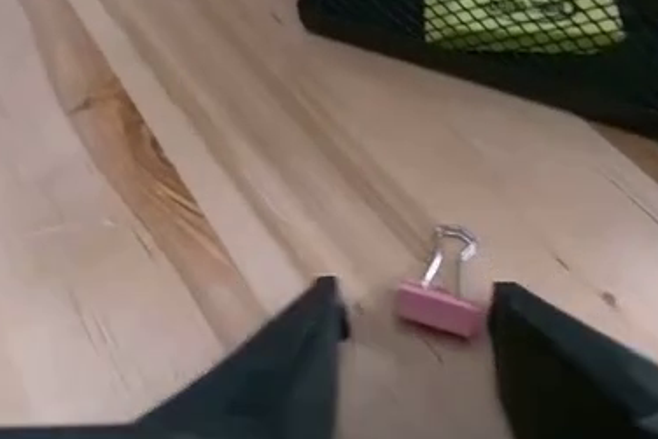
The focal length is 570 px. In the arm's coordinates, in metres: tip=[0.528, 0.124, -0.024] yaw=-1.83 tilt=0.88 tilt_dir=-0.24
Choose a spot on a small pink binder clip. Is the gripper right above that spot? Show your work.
Small pink binder clip: pixel (438, 310)
Spot straight below the gripper: (421, 318)
Gap right in the picture: about 0.003 m
Gap up in the picture: about 0.001 m
Picture right, in the arm's axes = (cos(yaw), sin(yaw)) = (cos(-1.83), sin(-1.83)) = (-0.256, -0.967)
Picture up, in the arm's axes = (-sin(yaw), cos(yaw)) = (0.967, -0.256)
Move = gap right * picture right + gap up * picture up = 0.003 * (-0.256, -0.967) + 0.001 * (0.967, -0.256) = (0.000, -0.003) m
Target = tip + move = (0.528, 0.124) + (0.000, -0.003) = (0.528, 0.121) m
Length of the move = sqrt(0.000^2 + (-0.003)^2) = 0.003 m
Lined up (within 0.02 m)? 0.003 < 0.02, so yes
